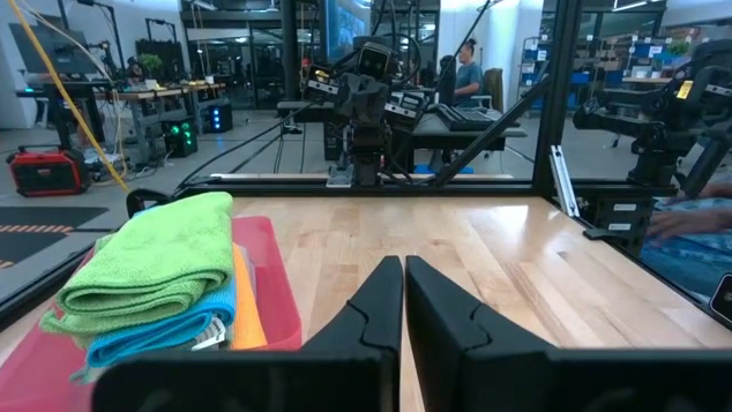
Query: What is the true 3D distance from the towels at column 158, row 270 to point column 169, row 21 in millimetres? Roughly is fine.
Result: Looks like 5173 mm.
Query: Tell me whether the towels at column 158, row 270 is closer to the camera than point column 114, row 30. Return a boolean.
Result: true
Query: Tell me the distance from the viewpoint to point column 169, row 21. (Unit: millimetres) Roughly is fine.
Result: Roughly 4400 mm from the viewpoint.
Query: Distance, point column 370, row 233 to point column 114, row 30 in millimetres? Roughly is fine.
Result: That's roughly 4744 mm.
